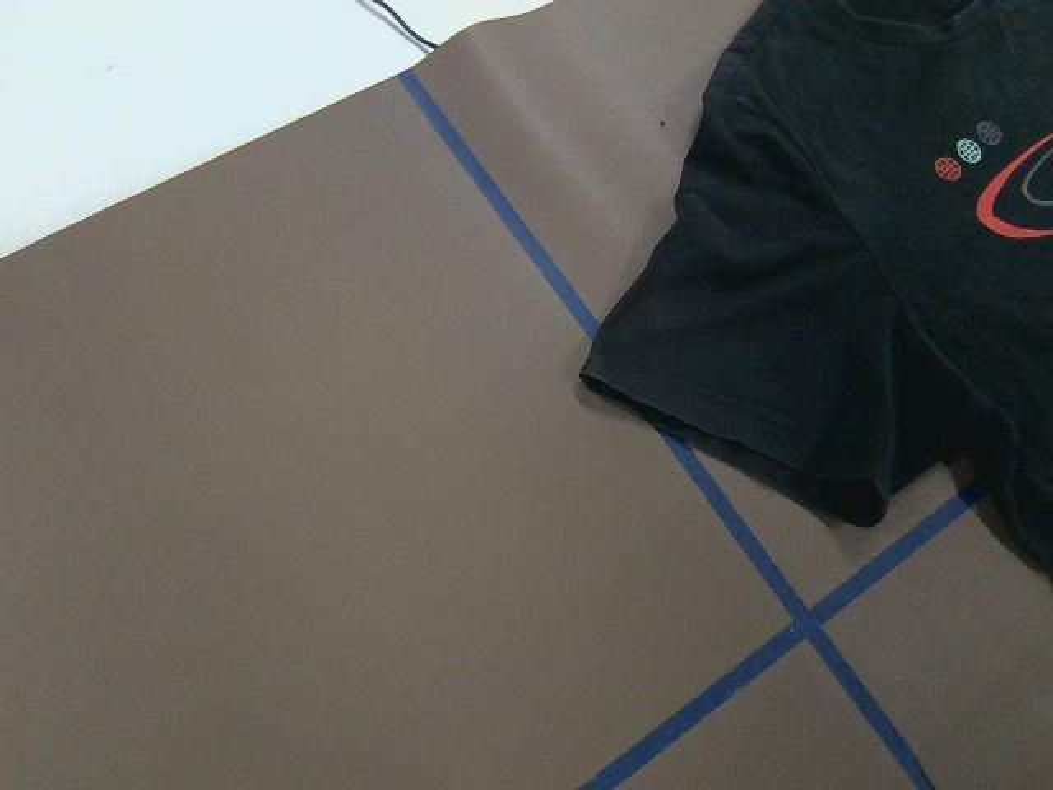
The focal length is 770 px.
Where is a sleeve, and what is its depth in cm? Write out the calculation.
Position in the image: (762, 341)
Opposite edges: (660, 243), (967, 410)
Size in pixels = sqrt((967 - 660)**2 + (410 - 243)**2) = 349 px
True size ~ 19.3 cm
Distance = focal length * true size / size in pixels = 770 * 19.3 / 349 = 42.6 cm
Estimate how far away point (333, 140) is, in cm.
46.3
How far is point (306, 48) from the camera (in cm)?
60.9
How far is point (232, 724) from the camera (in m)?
0.358
